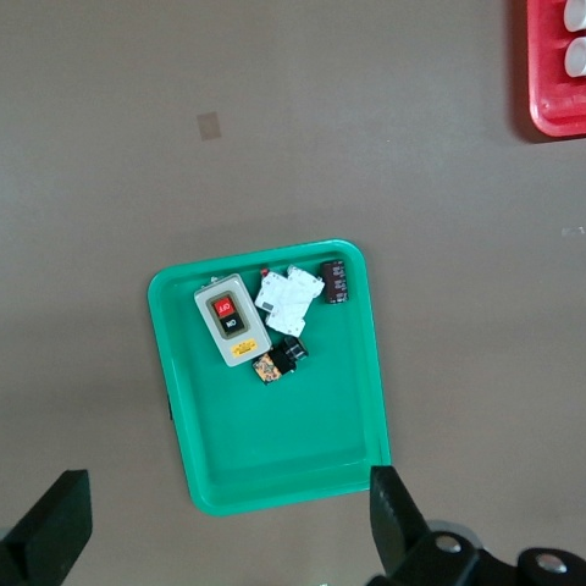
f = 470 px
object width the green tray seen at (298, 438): 26.6cm
